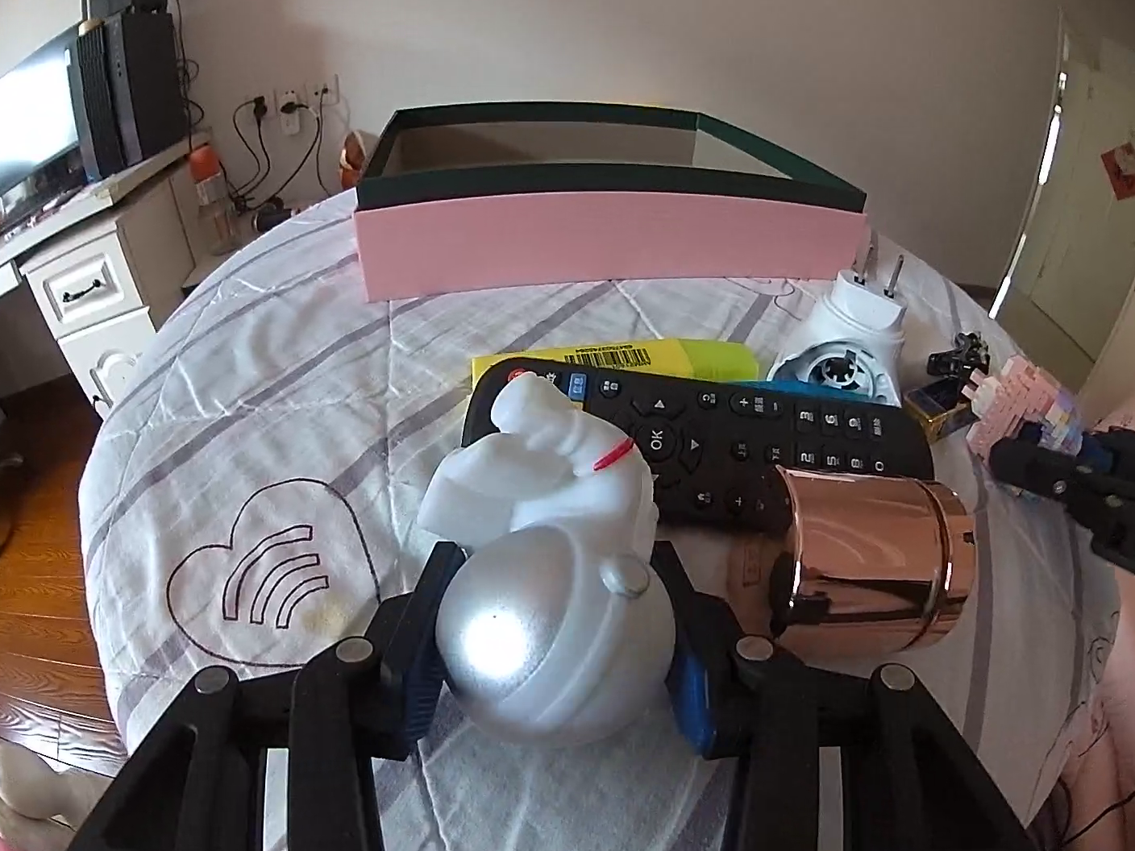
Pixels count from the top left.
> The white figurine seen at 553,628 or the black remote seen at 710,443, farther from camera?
black remote
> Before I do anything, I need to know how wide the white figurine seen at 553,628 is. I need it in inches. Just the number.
1.4
